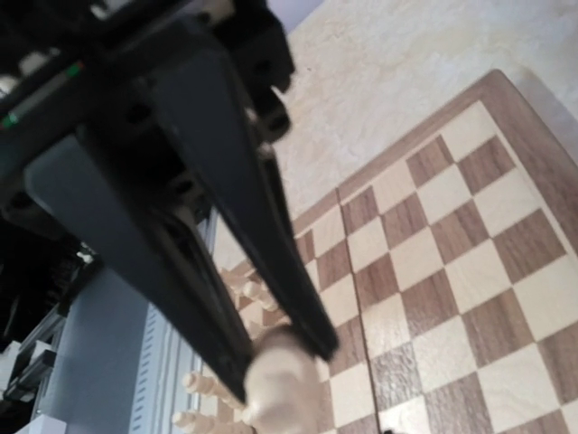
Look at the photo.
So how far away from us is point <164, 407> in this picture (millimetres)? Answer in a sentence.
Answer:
Point <164, 407> has a depth from the camera of 431 millimetres.
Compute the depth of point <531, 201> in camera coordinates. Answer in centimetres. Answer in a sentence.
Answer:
The z-distance from the camera to point <531, 201> is 21.5 centimetres.
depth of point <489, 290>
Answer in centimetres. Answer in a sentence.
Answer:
Point <489, 290> sits 21.2 centimetres from the camera.
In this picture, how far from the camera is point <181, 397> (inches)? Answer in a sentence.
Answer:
Measured from the camera, point <181, 397> is 16.5 inches away.
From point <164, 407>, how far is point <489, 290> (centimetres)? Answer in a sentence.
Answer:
Going straight from point <164, 407> to point <489, 290> covers 34.5 centimetres.
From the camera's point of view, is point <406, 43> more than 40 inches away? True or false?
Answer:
False
